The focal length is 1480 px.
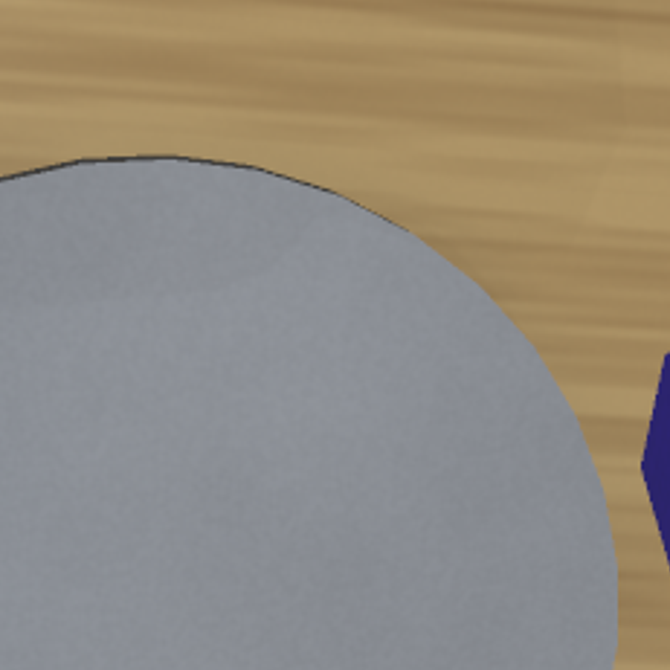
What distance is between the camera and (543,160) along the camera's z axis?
135mm

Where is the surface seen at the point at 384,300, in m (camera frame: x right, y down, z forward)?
(0.004, -0.003, 0.131)

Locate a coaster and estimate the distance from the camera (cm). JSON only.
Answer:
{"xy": [178, 610], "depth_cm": 13.4}

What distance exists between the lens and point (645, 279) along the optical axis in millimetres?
139

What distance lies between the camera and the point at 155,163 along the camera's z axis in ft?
0.408

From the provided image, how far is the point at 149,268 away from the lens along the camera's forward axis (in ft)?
0.415

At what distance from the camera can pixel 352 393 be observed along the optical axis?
0.132 metres

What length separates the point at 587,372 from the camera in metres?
0.140

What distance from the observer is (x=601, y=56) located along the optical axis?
13.4 cm

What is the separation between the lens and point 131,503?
0.131m

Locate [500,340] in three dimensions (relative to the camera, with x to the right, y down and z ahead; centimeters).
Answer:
(1.4, 0.0, 13.4)
